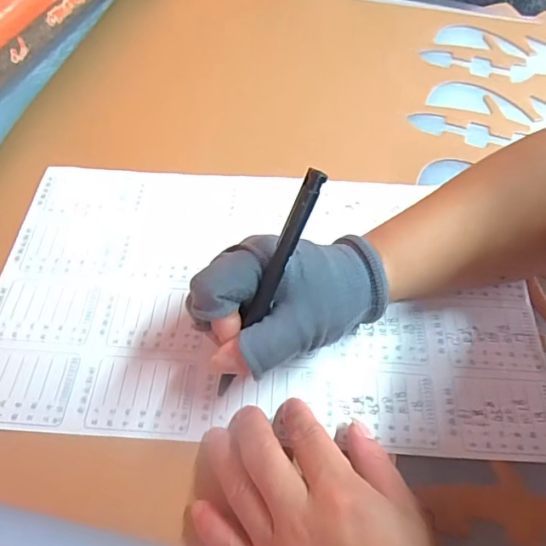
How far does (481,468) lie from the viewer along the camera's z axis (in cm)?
26.3

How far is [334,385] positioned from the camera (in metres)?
0.28

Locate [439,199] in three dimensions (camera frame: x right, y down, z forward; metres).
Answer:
(0.103, -0.046, 0.301)

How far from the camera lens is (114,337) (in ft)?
0.97

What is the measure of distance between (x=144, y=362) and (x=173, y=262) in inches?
2.89

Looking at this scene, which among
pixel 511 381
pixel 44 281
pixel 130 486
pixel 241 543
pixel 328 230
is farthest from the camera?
pixel 328 230

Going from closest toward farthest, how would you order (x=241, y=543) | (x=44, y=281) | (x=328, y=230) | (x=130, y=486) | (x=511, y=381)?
(x=241, y=543), (x=130, y=486), (x=511, y=381), (x=44, y=281), (x=328, y=230)

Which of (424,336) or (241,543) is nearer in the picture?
(241,543)

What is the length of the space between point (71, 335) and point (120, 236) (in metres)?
0.08

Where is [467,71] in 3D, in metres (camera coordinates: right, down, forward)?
(0.187, -0.193, 0.467)

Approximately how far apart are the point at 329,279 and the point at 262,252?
38mm

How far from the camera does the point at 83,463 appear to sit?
25.7 cm

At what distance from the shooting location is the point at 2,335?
29.6 cm

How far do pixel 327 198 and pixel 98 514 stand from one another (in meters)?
0.25

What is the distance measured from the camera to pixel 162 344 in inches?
11.66

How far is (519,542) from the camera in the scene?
24.4 centimetres

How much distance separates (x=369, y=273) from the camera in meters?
0.27

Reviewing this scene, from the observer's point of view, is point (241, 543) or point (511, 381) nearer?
point (241, 543)

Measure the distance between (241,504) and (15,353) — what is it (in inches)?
6.48

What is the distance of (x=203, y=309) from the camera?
0.24m

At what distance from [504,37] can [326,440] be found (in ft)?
1.56

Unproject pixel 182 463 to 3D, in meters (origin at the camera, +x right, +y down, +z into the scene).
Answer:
(-0.048, 0.102, 0.259)
